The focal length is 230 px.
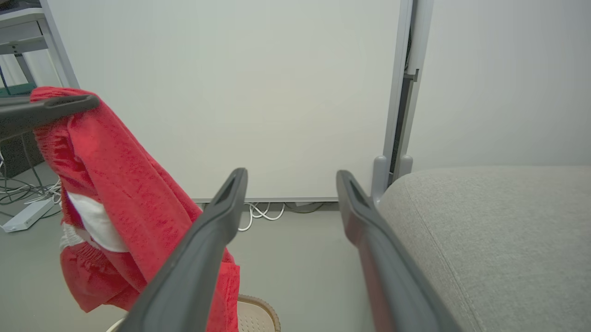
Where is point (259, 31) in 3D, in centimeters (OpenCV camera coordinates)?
(-8.9, -35.8, 59.3)

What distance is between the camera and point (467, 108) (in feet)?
2.093

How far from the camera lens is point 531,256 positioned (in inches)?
9.16

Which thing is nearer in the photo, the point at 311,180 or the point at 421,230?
the point at 421,230

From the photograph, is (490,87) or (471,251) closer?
(471,251)

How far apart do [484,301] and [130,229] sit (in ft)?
1.070

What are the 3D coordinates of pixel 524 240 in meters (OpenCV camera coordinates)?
(0.273, 0.088, 0.252)

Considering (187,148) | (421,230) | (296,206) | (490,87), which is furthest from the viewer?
(296,206)

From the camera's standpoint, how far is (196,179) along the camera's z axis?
0.839 meters

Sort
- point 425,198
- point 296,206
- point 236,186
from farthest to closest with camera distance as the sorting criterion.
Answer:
point 296,206 > point 425,198 > point 236,186

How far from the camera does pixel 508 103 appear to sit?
0.619 m

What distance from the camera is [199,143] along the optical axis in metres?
0.765

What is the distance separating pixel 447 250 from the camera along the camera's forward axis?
0.912ft

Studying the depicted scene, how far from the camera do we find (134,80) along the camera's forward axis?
681mm

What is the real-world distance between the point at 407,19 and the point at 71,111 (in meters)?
0.683

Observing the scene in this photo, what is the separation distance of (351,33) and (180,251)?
65.6 centimetres

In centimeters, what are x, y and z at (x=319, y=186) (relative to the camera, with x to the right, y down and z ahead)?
(9.6, 7.4, 80.9)

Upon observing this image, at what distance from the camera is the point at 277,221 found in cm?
85.2

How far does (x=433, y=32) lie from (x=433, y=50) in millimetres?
44

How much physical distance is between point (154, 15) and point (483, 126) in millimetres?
991

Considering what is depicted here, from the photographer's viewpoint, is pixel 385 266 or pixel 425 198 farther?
pixel 425 198

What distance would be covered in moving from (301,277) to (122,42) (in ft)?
2.795

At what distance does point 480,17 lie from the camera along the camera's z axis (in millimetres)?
530
